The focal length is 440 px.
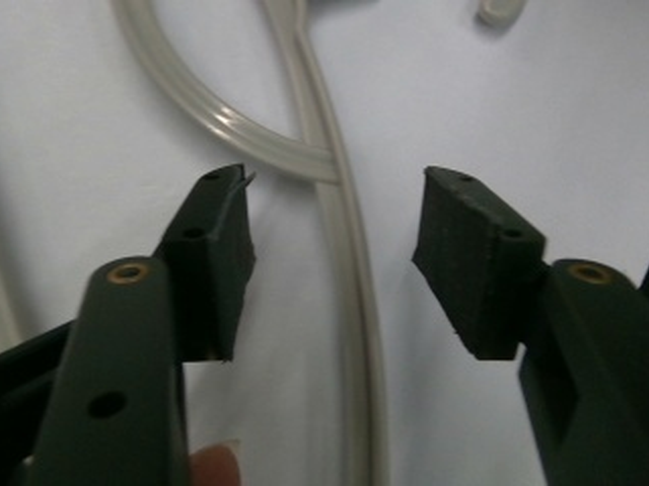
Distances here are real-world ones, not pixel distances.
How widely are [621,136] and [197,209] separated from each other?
0.143m

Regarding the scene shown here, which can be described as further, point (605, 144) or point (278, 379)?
point (605, 144)

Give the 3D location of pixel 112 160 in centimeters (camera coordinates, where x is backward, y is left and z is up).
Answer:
(-11.7, 5.7, 2.2)

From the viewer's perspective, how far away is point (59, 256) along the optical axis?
109 millimetres

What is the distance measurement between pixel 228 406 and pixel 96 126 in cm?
8.3

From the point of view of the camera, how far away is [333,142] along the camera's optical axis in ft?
0.411

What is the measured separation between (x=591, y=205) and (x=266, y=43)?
11.4cm

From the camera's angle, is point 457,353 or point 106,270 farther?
point 457,353

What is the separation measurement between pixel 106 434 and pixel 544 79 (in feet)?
0.523

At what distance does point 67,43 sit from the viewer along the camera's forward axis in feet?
0.396

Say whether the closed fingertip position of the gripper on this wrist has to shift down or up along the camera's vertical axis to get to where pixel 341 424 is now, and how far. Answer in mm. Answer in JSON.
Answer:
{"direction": "down", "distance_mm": 52}

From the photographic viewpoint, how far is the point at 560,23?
0.155 meters

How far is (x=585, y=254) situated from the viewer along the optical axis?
0.456 feet

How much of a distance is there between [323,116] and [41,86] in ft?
0.256

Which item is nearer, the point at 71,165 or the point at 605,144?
the point at 71,165

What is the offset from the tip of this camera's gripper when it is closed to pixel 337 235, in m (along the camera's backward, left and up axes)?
(-0.014, -0.002, -0.003)

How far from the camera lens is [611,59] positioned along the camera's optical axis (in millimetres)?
156

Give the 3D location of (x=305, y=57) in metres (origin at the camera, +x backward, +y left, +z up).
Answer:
(-0.130, 0.006, 0.055)

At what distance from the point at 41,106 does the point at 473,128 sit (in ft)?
0.412

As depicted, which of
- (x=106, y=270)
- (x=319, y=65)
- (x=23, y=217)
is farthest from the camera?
(x=319, y=65)

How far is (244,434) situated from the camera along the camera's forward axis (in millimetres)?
110

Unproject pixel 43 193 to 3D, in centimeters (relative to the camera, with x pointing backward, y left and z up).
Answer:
(-11.2, 7.3, 1.3)

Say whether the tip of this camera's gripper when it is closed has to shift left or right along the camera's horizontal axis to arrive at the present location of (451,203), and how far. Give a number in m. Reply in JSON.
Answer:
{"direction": "right", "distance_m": 0.025}

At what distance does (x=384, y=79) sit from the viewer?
137mm

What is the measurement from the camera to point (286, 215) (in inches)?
4.86

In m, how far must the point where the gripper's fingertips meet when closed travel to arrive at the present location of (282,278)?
0.022

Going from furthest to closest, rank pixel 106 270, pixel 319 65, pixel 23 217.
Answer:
pixel 319 65 > pixel 23 217 > pixel 106 270
